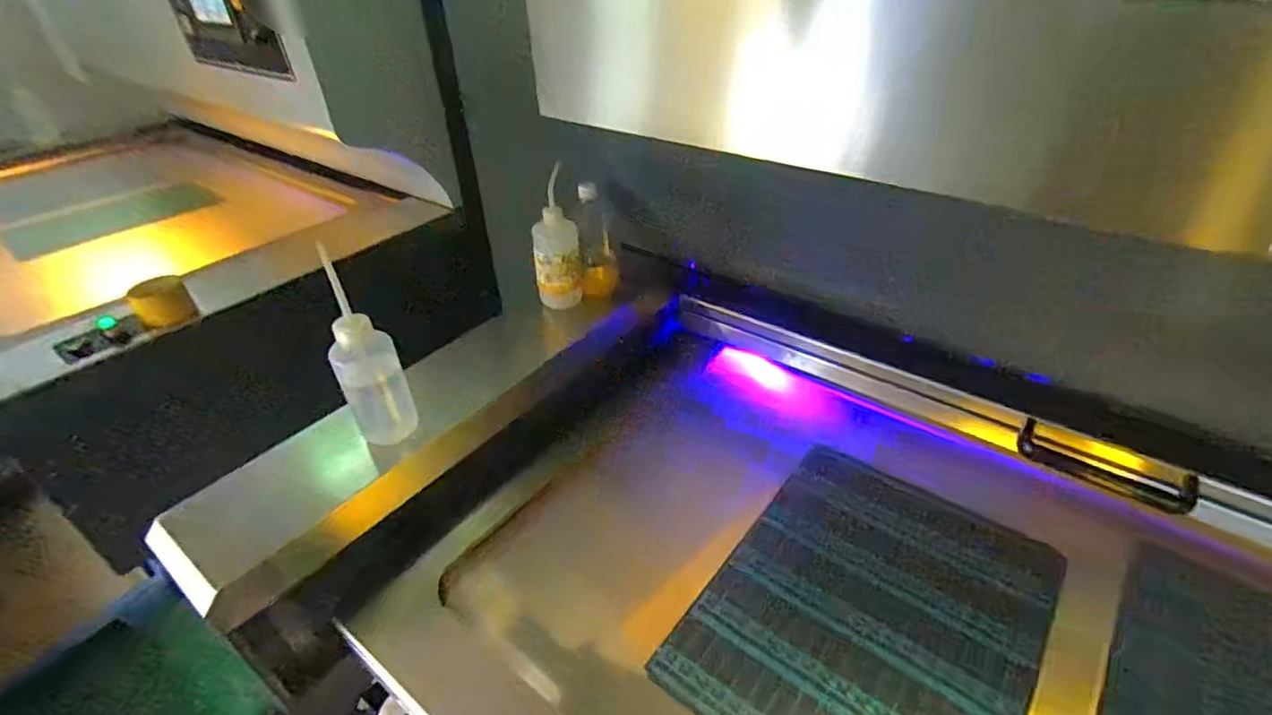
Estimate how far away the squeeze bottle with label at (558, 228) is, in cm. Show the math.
Edge pixels: (553, 165), (566, 309)
Physical size ~ 24.1 cm
Size in pixels = sqrt((566 - 553)**2 + (309 - 165)**2) = 145 px
Focal length ~ 610 px
Distance = focal length * physical size / size in pixels = 610 * 24.1 / 145 = 101.4 cm
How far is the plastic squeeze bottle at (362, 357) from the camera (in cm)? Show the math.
Edge pixels: (317, 243), (398, 444)
Physical size ~ 27.5 cm
Size in pixels = sqrt((398 - 317)**2 + (444 - 243)**2) = 217 px
Distance = focal length * physical size / size in pixels = 610 * 27.5 / 217 = 77.3 cm
